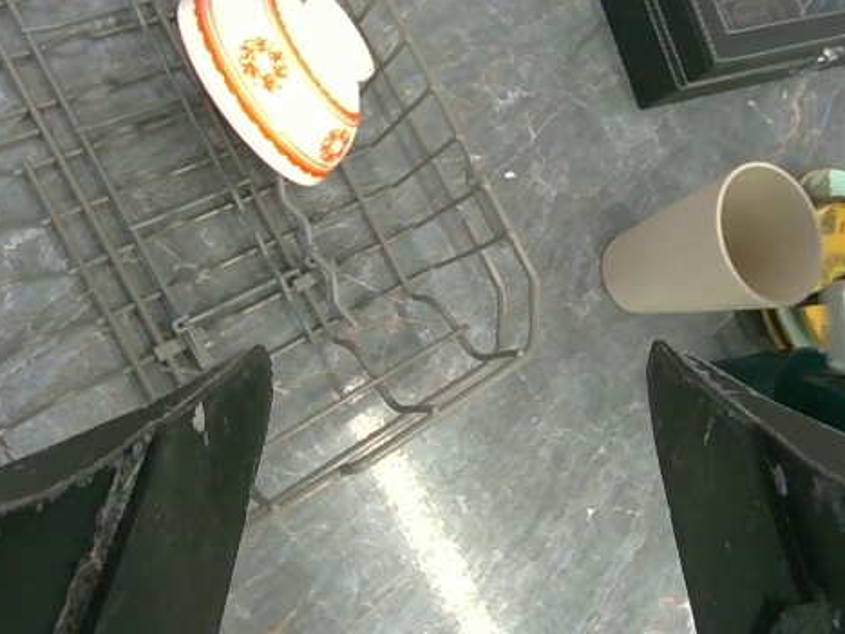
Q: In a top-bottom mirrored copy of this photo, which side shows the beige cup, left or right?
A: right
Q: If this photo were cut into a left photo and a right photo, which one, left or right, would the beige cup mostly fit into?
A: right
